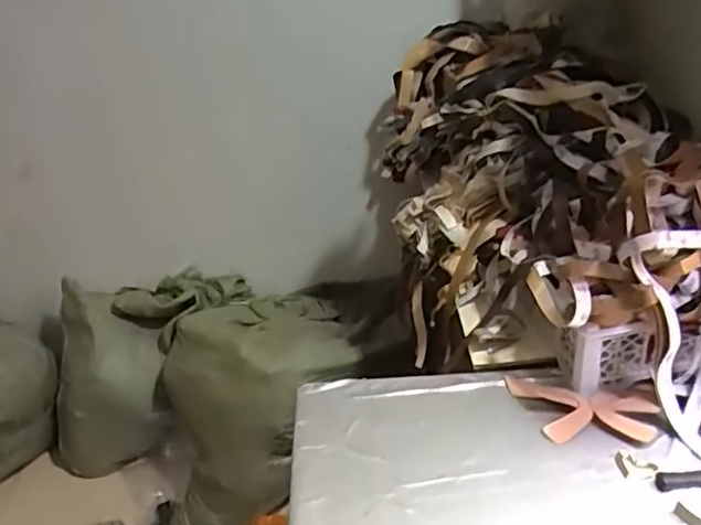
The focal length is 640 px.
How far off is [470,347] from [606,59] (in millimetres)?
761

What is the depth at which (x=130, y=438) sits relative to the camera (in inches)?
66.44

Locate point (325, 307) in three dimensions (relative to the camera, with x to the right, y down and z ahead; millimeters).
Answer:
(-75, 131, 1892)

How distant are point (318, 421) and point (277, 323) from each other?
71.5 centimetres

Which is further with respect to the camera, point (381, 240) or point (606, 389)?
point (381, 240)

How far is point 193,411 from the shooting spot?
5.232ft

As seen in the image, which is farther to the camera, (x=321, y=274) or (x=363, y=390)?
(x=321, y=274)

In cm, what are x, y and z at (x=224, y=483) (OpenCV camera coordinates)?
(-29.8, 52.5, 152.8)

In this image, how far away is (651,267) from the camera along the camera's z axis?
90.6cm

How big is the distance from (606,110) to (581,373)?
465 millimetres

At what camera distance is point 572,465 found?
0.863 metres

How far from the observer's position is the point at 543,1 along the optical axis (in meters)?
1.384

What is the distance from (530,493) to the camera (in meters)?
0.831

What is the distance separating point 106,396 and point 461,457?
1.152m

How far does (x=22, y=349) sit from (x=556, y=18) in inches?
62.95

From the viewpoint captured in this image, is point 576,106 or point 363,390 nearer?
point 363,390

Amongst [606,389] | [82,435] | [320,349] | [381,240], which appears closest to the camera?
[606,389]

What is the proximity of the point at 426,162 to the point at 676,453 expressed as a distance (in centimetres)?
93.3

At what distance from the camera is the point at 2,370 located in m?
1.711

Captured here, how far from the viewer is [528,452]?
884 mm

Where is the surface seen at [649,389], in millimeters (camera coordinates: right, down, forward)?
(446, 190, 959)

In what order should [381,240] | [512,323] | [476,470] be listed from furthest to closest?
[381,240] > [512,323] > [476,470]

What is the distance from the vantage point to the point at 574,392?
3.191 ft
